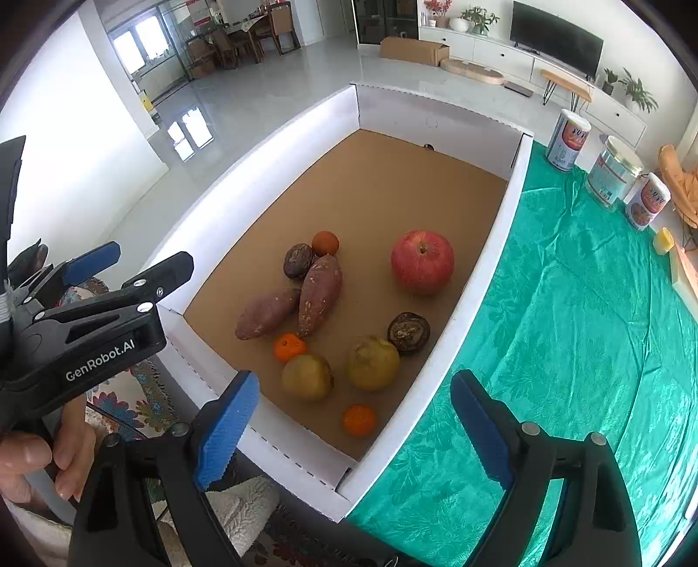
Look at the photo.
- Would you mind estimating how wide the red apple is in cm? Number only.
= 6.3
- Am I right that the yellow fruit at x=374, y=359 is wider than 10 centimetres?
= no
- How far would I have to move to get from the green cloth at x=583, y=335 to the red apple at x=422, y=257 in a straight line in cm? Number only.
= 24.1
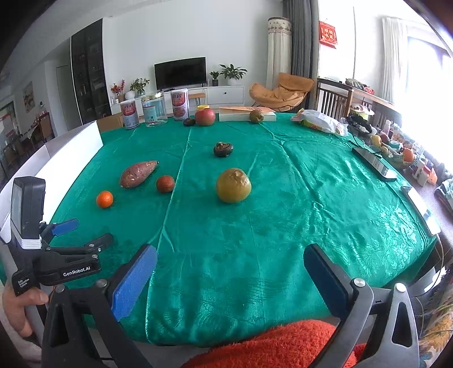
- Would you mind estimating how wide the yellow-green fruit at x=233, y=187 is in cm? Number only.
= 4.9
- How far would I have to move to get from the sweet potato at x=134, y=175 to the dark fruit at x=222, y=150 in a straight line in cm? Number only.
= 18.5
